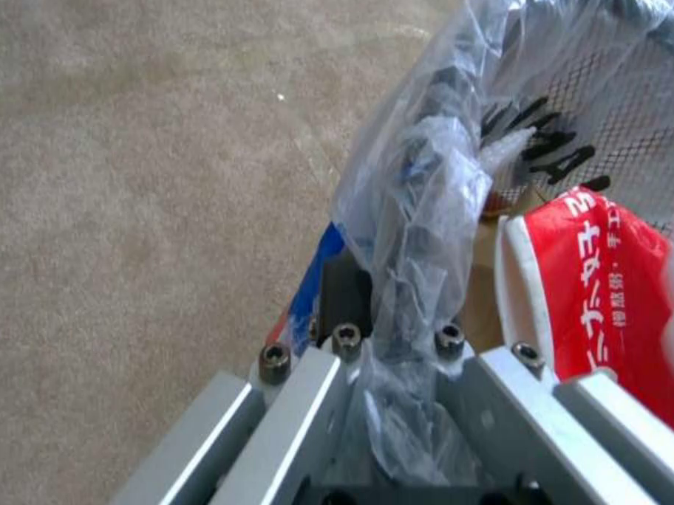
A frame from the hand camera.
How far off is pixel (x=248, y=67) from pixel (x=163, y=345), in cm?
41
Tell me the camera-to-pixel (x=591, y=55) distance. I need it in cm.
14
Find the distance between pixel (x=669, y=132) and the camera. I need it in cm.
15
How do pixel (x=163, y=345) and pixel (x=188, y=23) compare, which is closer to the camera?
pixel (x=163, y=345)
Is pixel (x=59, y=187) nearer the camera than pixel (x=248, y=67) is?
Yes
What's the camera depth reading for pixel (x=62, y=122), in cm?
49
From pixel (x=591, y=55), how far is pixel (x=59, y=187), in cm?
55
